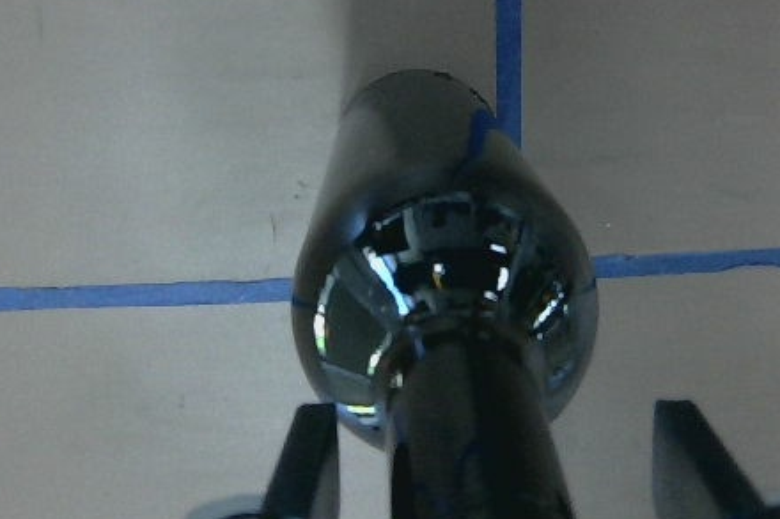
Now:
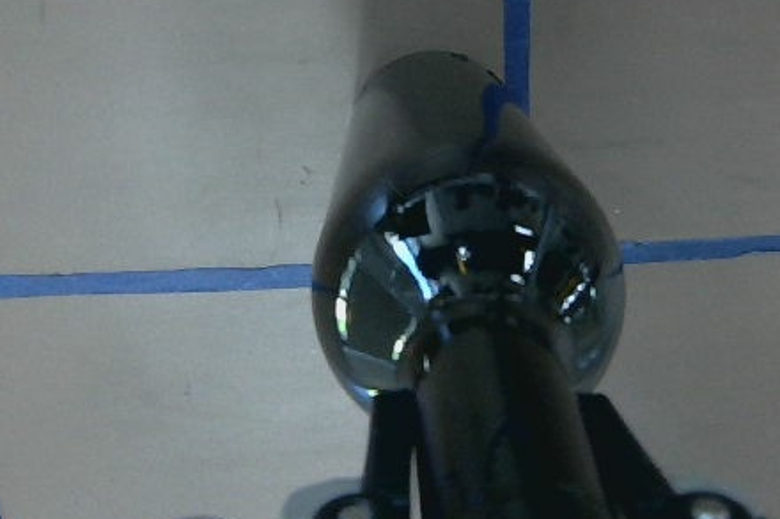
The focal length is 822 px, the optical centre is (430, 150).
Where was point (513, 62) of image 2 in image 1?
[504, 79]
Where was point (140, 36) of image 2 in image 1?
[137, 52]
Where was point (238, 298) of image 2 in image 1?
[232, 311]
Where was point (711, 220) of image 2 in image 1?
[701, 234]
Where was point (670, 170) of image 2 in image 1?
[660, 185]
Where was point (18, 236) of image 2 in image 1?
[14, 249]
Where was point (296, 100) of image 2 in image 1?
[291, 115]
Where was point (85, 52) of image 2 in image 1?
[83, 67]
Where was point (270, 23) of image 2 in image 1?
[265, 40]
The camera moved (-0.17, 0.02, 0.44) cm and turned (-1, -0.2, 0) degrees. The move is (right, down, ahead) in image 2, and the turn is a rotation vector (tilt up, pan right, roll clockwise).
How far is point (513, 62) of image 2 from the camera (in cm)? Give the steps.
In image 1: (504, 79)
Lens distortion: small
Without the rotation = (504, 79) rotated by (1, 0.2, 0) degrees = (507, 64)
Shift in x = 507 − 513 = -6 px, too small to triangulate
Depth ≈ 32.4 cm
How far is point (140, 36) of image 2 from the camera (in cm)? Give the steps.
In image 1: (137, 52)
Lens distortion: small
Without the rotation = (137, 52) rotated by (1, 0.2, 0) degrees = (140, 38)
Shift in y = 38 − 36 = 2 px, too small to triangulate
Depth ≈ 31.1 cm
